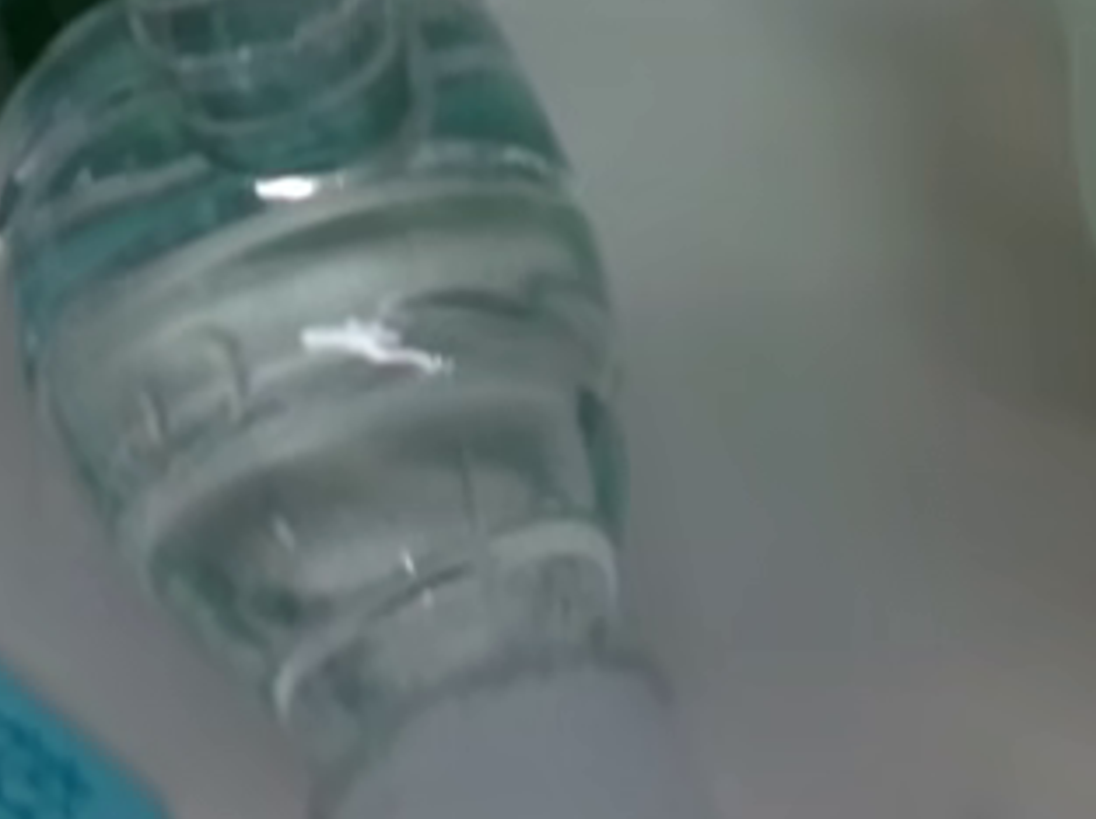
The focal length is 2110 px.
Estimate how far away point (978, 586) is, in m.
0.238
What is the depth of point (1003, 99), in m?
0.295
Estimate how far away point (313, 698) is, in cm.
18.3
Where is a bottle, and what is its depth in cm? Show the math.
Location: (295, 250)
Endpoints: (25, 352), (572, 203)
Size in pixels = √((572 − 25)² + (352 − 203)²) = 567 px
True size ≈ 5.6 cm
Depth = focal length × true size ÷ size in pixels = 2110 × 5.6 ÷ 567 = 20.8 cm
